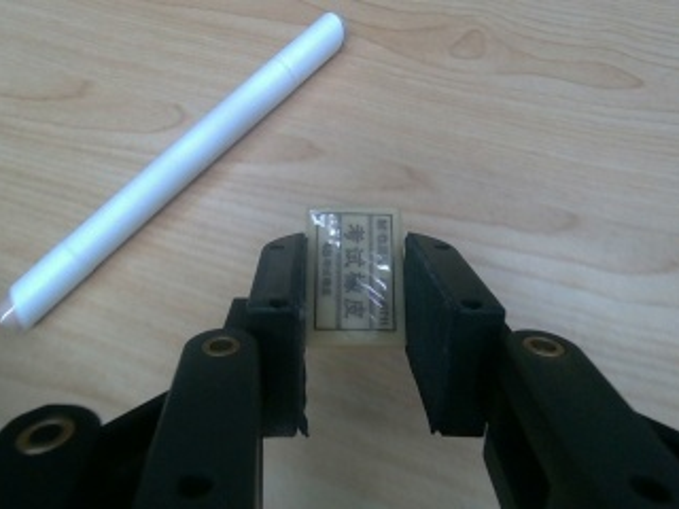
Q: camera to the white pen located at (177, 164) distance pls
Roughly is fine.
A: Roughly 14 cm.
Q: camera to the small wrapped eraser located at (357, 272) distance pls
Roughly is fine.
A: Roughly 11 cm.
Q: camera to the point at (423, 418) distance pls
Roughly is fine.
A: Roughly 13 cm.
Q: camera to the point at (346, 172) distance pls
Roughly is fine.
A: Roughly 15 cm.
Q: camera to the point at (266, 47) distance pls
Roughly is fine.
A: Roughly 17 cm.
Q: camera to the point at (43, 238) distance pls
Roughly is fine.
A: Roughly 15 cm.
